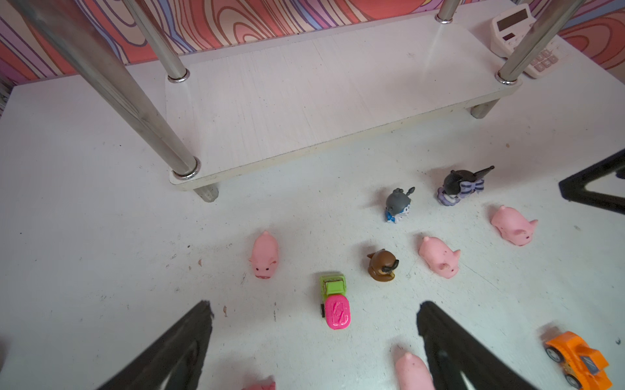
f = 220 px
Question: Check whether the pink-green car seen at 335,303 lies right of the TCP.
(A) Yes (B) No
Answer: A

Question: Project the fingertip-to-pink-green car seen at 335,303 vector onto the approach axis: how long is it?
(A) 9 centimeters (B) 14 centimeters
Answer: A

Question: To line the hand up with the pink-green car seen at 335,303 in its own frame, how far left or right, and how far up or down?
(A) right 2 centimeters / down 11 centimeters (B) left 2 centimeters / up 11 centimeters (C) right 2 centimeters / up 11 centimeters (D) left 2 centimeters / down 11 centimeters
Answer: A

